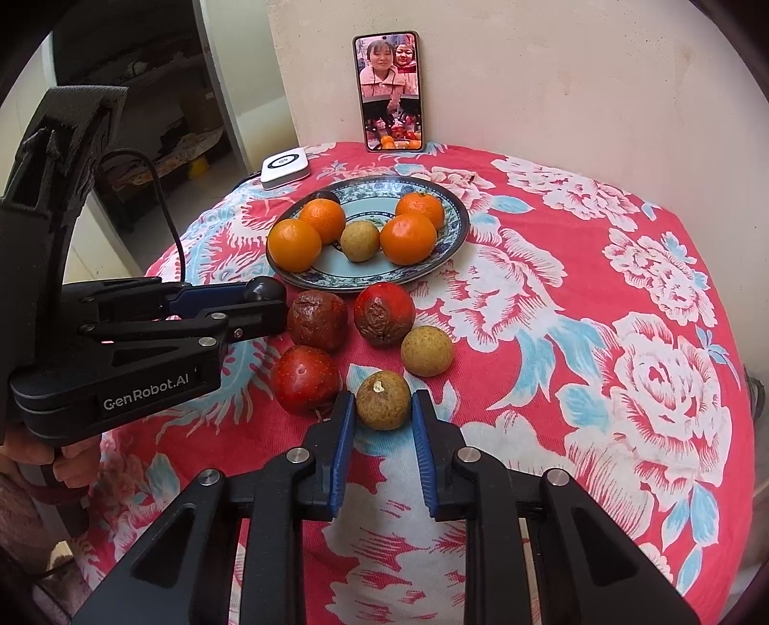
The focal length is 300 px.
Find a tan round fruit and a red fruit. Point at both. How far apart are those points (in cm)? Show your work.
Tan round fruit: pixel (382, 399), depth ≈ 11.3 cm
Red fruit: pixel (304, 379), depth ≈ 11.6 cm
Gap in the image plane ≈ 3.3 cm
Depth gap = 11.6 - 11.3 = 0.3 cm
Distance = sqrt(gap in the image plane^2 + depth gap^2) = sqrt(3.3^2 + 0.3^2) = 3.3 cm
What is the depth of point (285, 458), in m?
0.076
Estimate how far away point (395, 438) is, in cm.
12.2
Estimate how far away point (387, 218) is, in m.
0.224
